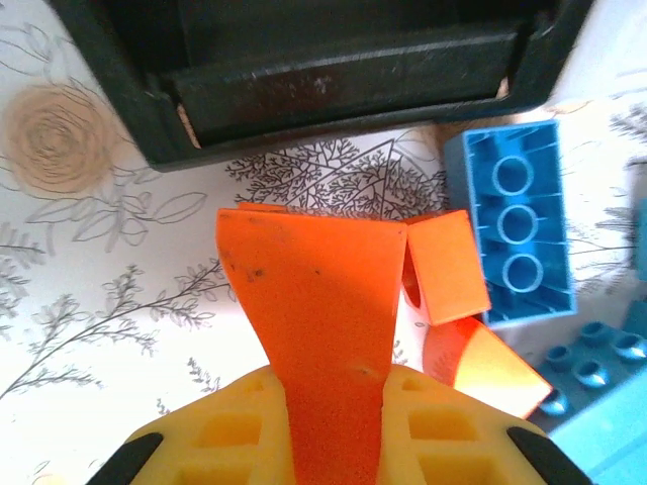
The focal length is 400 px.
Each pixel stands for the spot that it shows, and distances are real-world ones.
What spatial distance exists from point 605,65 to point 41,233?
18.9 cm

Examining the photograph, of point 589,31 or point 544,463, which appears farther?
point 589,31

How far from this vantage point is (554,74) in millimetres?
108

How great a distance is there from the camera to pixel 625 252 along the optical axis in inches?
6.01

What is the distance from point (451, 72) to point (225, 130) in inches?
2.48

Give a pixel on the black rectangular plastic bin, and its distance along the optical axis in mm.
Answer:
(334, 86), 104 mm

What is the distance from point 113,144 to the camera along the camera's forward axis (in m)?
0.140

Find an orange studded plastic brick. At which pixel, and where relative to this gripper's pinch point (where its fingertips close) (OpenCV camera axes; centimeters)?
(313, 293), offset (-0.4, -2.4, -1.4)

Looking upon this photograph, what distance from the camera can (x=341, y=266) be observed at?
3.10 inches

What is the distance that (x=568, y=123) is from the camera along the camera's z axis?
0.148m

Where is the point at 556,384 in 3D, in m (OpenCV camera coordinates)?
(0.081, 0.050, 0.138)

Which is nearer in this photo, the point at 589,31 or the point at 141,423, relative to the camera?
the point at 589,31

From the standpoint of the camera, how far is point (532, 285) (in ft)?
0.421

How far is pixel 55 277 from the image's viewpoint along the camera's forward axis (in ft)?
0.466

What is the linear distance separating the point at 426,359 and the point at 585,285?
2.76 inches

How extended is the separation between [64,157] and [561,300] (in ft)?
0.590

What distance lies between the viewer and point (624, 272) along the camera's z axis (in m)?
0.153

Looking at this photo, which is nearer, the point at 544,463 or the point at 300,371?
the point at 544,463

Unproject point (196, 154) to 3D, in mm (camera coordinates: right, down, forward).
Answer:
(-36, -25, 110)
